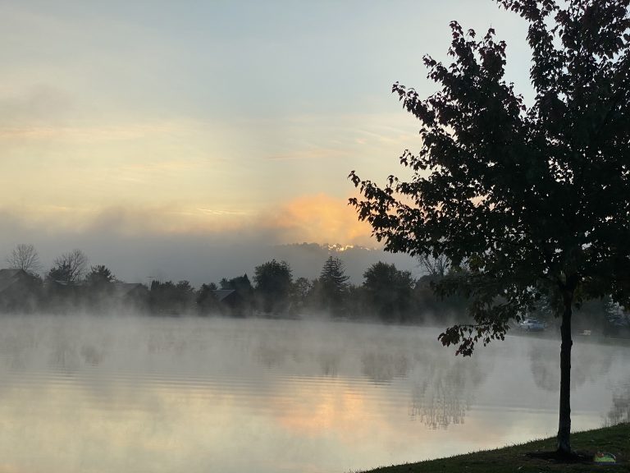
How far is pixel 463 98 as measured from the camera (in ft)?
41.6

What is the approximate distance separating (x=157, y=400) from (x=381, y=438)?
9.30 meters

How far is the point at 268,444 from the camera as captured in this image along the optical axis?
1727 cm

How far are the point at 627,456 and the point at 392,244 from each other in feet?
19.9

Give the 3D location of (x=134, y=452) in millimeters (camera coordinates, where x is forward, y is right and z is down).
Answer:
(16000, -4514, 5373)

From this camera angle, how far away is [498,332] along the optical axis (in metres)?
15.2

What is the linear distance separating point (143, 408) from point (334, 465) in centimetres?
883

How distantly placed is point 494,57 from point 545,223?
3849 millimetres

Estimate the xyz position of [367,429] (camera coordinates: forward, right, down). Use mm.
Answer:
(19688, 1625, 5906)

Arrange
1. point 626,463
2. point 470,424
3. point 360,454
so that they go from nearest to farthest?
point 626,463 < point 360,454 < point 470,424

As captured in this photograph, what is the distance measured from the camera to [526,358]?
5084 centimetres

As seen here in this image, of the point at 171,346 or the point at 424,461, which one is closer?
the point at 424,461

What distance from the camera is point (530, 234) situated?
39.3 ft

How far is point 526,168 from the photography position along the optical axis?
1159 centimetres

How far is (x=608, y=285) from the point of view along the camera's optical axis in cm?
1272

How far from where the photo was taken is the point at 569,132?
1194 centimetres

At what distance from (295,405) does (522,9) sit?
15929 mm

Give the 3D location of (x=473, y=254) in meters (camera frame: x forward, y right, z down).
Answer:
(13.56, 3.36, 0.39)

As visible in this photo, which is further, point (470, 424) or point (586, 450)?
point (470, 424)

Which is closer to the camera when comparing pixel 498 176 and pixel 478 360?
pixel 498 176

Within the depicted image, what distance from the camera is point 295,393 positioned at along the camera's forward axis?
87.1 feet

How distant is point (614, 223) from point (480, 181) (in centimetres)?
251

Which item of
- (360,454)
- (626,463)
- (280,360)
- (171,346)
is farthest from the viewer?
(171,346)
